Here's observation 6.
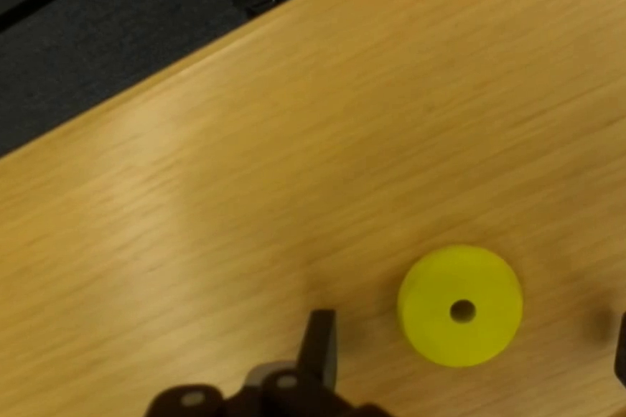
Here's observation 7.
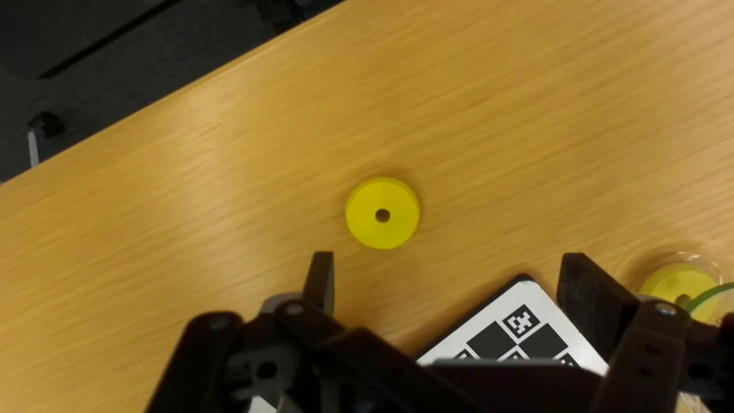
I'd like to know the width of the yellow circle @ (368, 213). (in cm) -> 3.6 cm
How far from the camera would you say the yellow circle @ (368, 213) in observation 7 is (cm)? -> 20.4 cm
